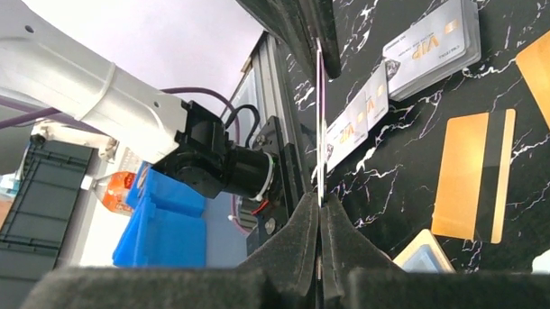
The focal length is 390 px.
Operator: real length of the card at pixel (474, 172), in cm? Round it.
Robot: 8
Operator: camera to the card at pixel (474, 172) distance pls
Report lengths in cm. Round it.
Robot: 26
